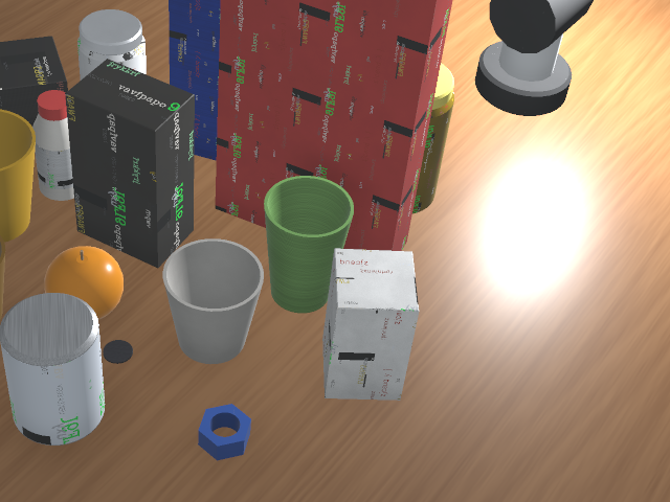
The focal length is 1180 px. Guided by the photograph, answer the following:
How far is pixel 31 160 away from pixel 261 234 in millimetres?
228

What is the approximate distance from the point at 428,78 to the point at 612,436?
13.73 inches

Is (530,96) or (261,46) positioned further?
(530,96)

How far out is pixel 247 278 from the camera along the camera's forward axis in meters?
1.030

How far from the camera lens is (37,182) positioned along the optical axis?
1.176 m

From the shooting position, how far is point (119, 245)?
1114 mm

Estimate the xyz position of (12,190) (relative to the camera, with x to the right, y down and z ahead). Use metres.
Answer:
(-0.290, -0.054, 1.066)

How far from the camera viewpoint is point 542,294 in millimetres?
1131

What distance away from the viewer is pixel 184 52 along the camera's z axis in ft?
3.735

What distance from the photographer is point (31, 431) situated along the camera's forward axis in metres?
0.947

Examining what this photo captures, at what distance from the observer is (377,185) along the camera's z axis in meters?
1.061

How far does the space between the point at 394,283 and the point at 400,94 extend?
0.160 metres

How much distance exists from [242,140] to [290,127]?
0.195 feet

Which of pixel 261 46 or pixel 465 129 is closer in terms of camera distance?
pixel 261 46

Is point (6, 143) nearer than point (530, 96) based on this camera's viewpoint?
Yes

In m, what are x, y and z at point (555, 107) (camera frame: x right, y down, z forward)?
(0.250, -0.164, 1.328)

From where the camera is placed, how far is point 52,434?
3.099ft
